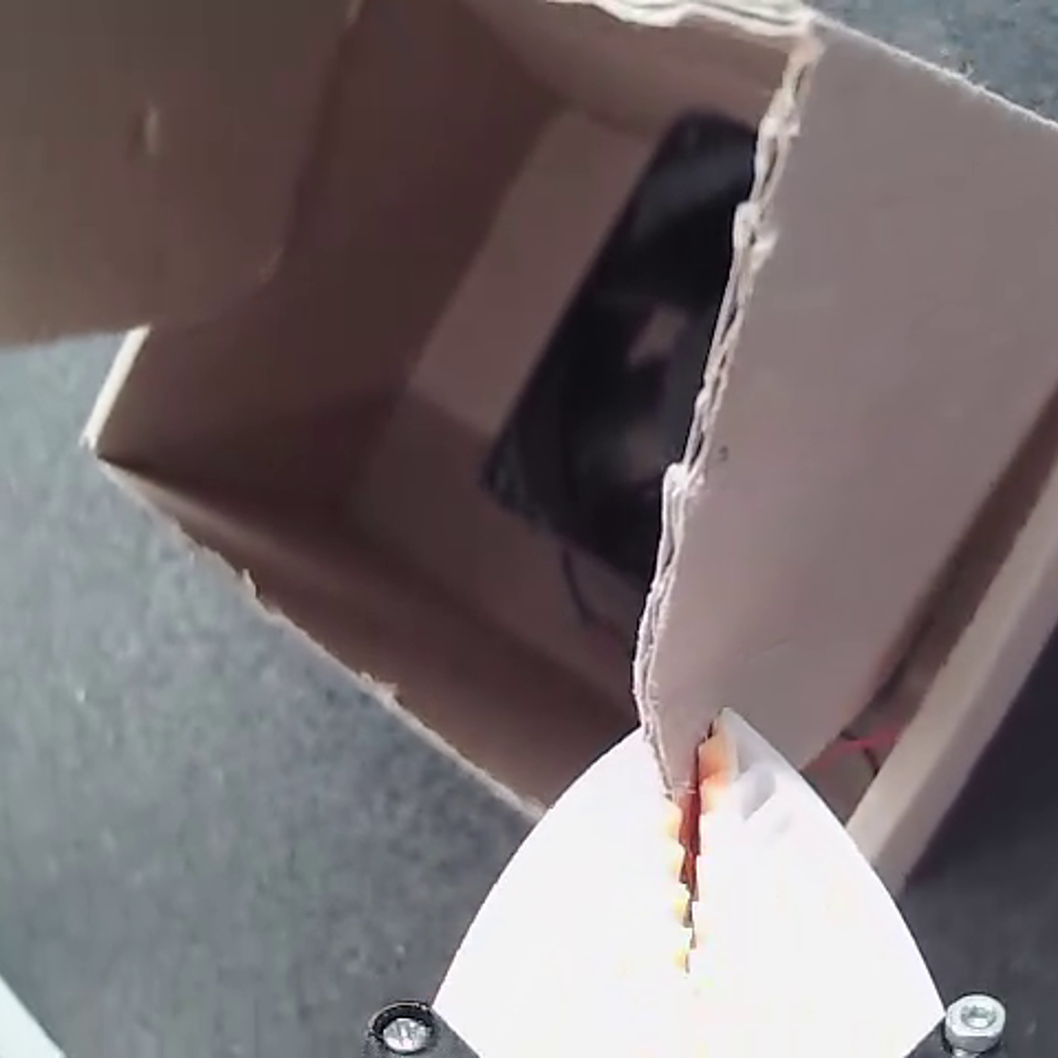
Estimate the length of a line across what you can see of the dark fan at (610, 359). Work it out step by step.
Real size: about 9.4 cm
Endpoints: (562, 544), (673, 124)
Size in the image = sqrt((673 - 562)^2 + (544 - 124)^2) = 434 px
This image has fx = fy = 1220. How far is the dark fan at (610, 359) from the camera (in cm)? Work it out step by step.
Depth = focal length * real size / size in the image = 1220 * 9.4 / 434 = 26.4 cm
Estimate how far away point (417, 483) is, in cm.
29.4
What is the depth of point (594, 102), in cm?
27.3
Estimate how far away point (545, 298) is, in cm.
28.8
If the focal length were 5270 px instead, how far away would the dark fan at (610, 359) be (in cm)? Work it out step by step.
Depth = focal length * real size / size in the image = 5270 * 9.4 / 434 = 114.1 cm
